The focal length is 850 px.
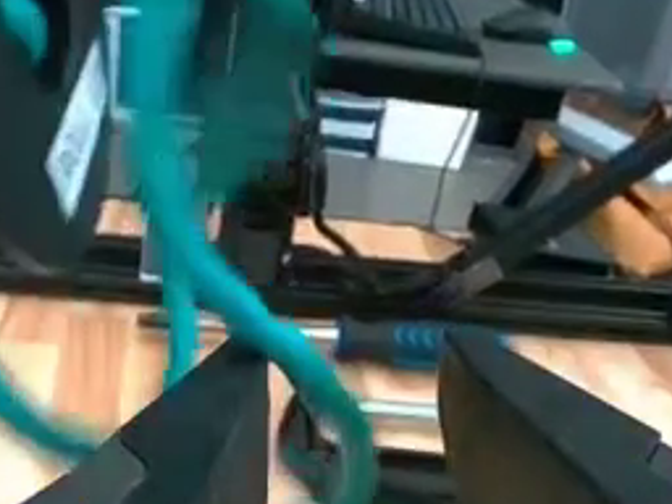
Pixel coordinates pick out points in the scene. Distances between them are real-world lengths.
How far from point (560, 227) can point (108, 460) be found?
2.008 feet

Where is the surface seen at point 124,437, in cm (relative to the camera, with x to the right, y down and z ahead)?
(-1.9, 1.6, 7.4)

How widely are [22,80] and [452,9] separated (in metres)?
1.090

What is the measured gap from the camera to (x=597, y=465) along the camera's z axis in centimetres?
7.0

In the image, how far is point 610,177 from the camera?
0.641 metres

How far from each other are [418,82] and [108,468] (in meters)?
0.947

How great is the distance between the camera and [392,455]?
49.3 cm

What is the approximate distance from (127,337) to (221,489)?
526 mm

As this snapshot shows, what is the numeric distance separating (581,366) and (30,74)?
0.614m

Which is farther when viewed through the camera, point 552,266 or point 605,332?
point 552,266

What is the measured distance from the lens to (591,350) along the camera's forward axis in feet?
2.243

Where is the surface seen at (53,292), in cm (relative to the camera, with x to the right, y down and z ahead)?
(-20.6, 3.0, 60.3)

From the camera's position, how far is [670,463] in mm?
72

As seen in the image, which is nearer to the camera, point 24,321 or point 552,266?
point 24,321

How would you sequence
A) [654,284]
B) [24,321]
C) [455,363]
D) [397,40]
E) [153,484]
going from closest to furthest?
[153,484]
[455,363]
[24,321]
[654,284]
[397,40]

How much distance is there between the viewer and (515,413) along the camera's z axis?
80 millimetres

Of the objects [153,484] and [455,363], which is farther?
[455,363]

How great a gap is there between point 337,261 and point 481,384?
587 millimetres

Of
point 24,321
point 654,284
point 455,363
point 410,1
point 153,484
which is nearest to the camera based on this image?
point 153,484

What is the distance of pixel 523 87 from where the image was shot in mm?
996

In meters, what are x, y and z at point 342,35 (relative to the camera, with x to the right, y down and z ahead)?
(0.006, -0.256, 1.001)

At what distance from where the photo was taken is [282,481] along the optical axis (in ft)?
1.577

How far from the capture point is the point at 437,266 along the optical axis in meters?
0.678
